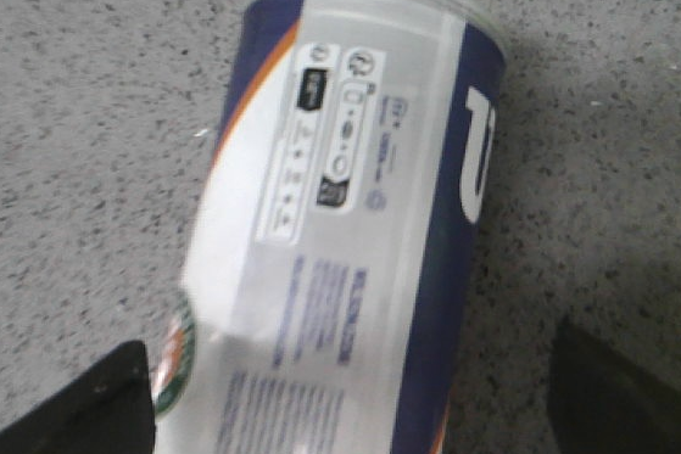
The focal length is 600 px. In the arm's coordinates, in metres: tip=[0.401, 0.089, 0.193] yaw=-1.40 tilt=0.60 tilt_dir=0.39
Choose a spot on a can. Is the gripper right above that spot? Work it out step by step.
Can: at (303, 380)
Where the gripper would land: (363, 375)
Error right in the image: about -0.012 m
Error up in the image: about -0.001 m
Image right, in the arm's axes = (cos(yaw), sin(yaw)) = (cos(-1.40), sin(-1.40)) = (0.170, -0.985)
Image up, in the arm's axes = (-sin(yaw), cos(yaw)) = (0.985, 0.170)
Move = error right * image right + error up * image up = -0.012 * (0.170, -0.985) + (-0.001) * (0.985, 0.170) = (-0.003, 0.012) m
Goal = tip + move = (0.401, 0.089) + (-0.003, 0.012) = (0.398, 0.101) m
Distance to move = sqrt((-0.003)^2 + 0.012^2) = 0.012 m
Lined up (within 0.02 m)? 0.012 < 0.02, so yes
